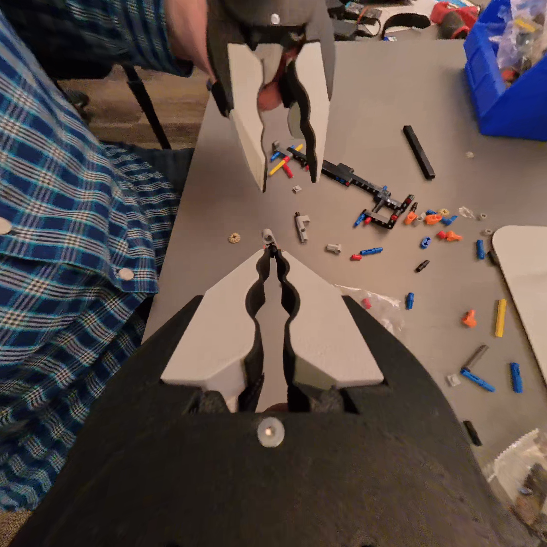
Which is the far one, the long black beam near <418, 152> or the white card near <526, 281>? the long black beam
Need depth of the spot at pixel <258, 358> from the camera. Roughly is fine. 7 cm
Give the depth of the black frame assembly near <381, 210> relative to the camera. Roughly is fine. 28 cm
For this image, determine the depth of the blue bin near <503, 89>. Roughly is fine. 28 cm
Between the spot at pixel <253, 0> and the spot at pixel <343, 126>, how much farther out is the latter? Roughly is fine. 19 cm
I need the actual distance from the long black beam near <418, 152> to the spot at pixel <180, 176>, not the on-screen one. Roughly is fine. 33 cm
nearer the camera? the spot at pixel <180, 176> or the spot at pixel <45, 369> the spot at pixel <45, 369>
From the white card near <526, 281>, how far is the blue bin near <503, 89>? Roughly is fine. 25 cm
